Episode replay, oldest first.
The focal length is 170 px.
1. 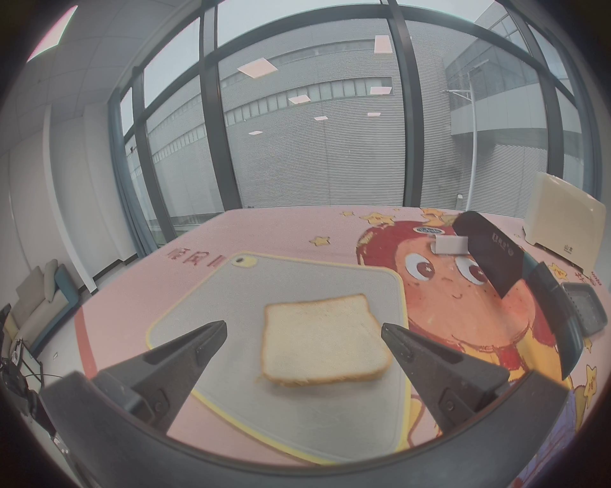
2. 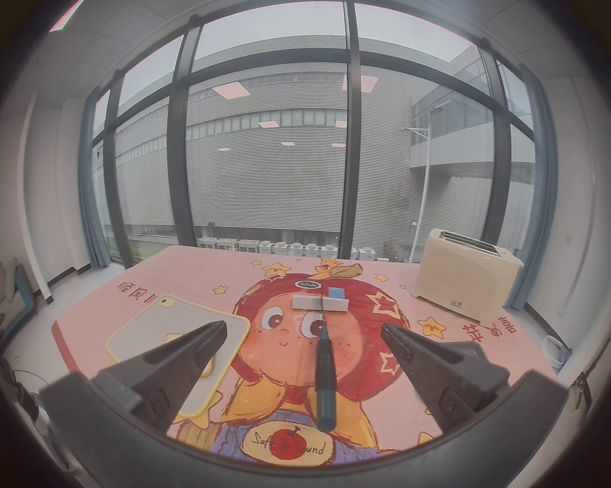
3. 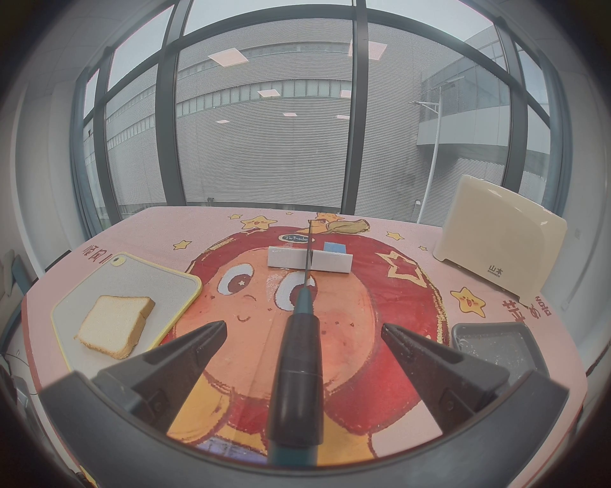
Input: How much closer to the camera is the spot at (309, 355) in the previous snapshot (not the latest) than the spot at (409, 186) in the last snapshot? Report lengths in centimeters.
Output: 78.2 centimeters
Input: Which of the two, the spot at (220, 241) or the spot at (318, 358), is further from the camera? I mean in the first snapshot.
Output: the spot at (220, 241)
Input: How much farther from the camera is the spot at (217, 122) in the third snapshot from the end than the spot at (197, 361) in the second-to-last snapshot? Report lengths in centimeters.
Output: 103.6 centimeters
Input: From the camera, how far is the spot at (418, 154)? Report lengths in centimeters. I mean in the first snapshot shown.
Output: 79.0 centimeters
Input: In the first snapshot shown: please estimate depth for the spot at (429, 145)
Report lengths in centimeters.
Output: 80.2 centimeters
